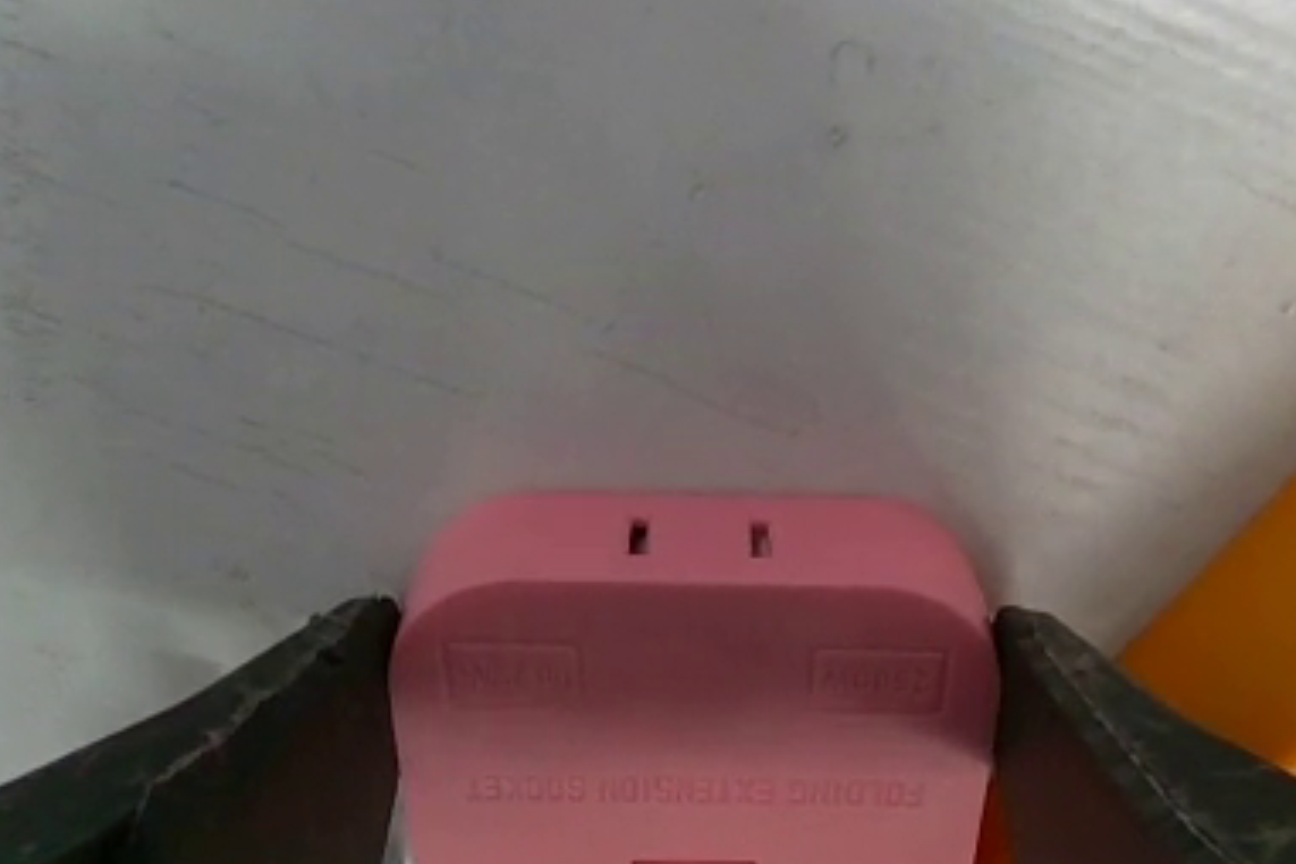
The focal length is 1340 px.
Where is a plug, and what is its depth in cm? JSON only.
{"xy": [692, 722], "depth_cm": 13.9}
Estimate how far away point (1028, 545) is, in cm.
15.2
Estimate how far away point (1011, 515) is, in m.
0.15
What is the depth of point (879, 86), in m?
0.12
